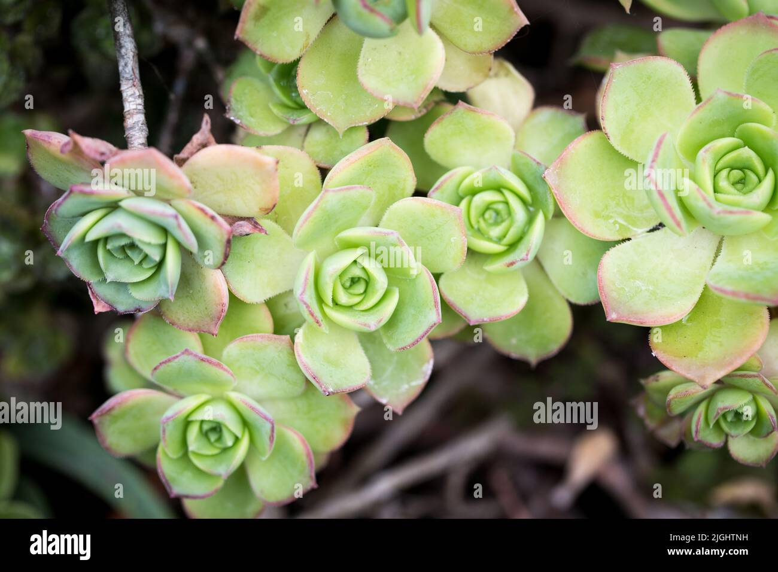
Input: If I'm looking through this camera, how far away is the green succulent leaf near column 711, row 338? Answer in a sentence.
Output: From the lens, the green succulent leaf near column 711, row 338 is about 298 mm away.
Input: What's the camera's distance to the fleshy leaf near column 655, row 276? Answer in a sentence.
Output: From the look of it, the fleshy leaf near column 655, row 276 is 298 mm from the camera.
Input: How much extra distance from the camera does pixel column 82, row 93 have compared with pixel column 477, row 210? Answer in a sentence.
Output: From the viewpoint, pixel column 82, row 93 is farther than pixel column 477, row 210 by approximately 120 mm.
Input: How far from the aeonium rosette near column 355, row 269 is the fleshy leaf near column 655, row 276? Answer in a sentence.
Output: The fleshy leaf near column 655, row 276 and the aeonium rosette near column 355, row 269 are 94 mm apart.
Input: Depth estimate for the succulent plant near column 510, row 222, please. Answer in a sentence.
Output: The range from the camera to the succulent plant near column 510, row 222 is 307 mm.
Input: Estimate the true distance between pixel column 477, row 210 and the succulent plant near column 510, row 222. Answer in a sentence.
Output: The Euclidean distance from pixel column 477, row 210 to the succulent plant near column 510, row 222 measures 11 mm.
